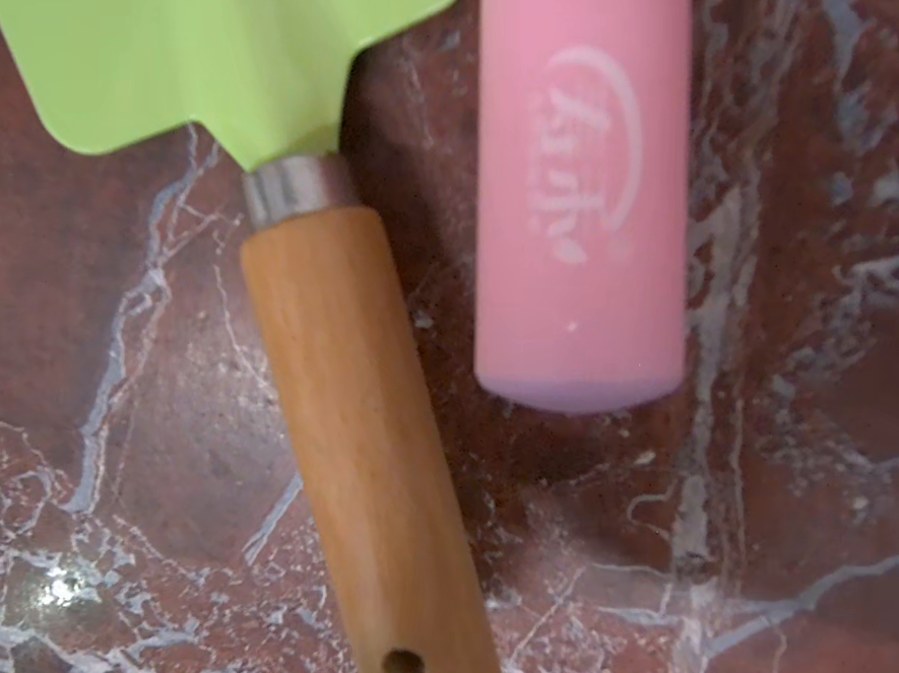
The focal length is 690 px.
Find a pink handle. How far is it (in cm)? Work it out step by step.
Location: (585, 135)
Edge pixels: (478, 115), (689, 118)
Span in pixels = sqrt((689 - 478)^2 + (118 - 115)^2) = 211 px
True span: about 2.3 cm
Depth = focal length * true span / span in pixels = 690 * 2.3 / 211 = 7.5 cm
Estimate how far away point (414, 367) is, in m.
0.105
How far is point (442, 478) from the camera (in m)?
0.106
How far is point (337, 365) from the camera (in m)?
0.099
